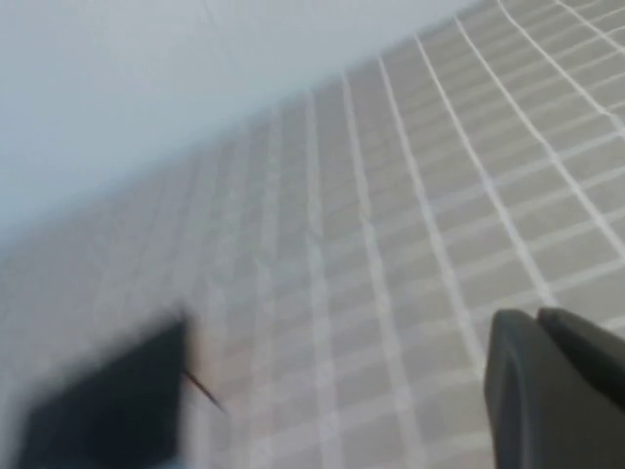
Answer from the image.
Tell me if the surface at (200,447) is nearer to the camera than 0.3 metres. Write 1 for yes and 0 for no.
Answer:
0
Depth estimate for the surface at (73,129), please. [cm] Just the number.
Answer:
84.5
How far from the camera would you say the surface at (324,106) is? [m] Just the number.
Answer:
0.809
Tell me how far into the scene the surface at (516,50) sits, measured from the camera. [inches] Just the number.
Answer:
25.6
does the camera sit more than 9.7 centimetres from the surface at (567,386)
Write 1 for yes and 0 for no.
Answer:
0
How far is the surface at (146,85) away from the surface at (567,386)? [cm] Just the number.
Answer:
82.9
